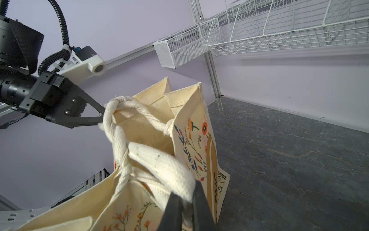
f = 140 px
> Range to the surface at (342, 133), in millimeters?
398
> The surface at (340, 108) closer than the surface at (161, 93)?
no
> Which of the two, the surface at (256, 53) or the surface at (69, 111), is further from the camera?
surface at (256, 53)
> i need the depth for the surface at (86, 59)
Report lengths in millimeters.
264
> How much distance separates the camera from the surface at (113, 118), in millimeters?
229
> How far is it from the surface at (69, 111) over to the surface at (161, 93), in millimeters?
158
